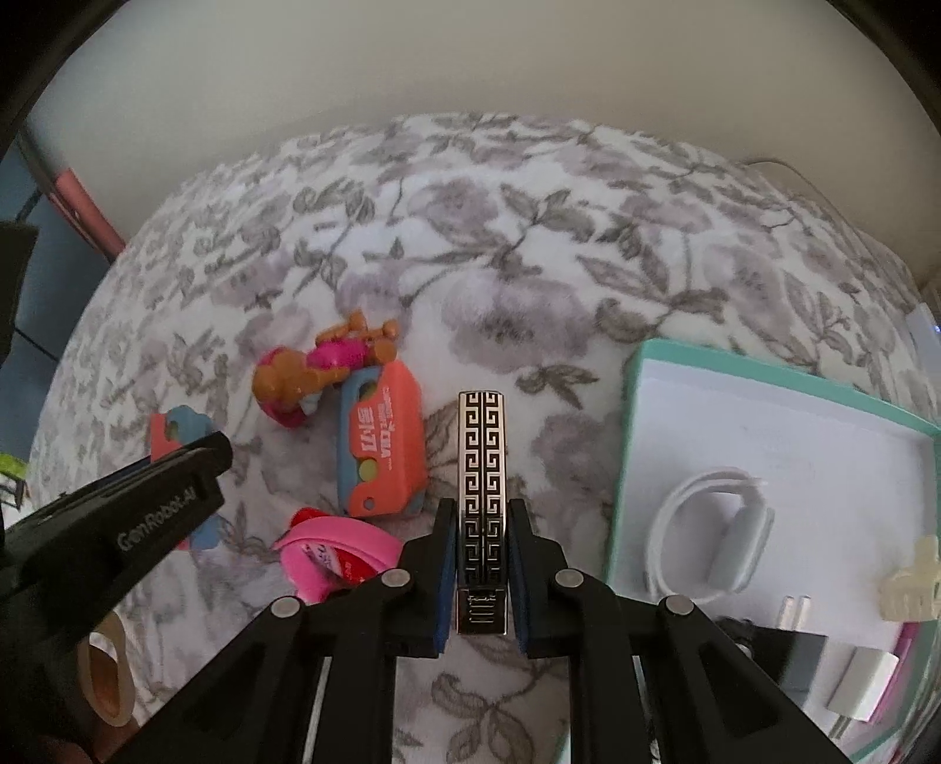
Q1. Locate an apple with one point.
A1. No apple in this image.

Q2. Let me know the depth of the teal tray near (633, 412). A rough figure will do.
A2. 13 centimetres.

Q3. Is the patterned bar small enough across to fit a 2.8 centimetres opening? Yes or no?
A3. Yes.

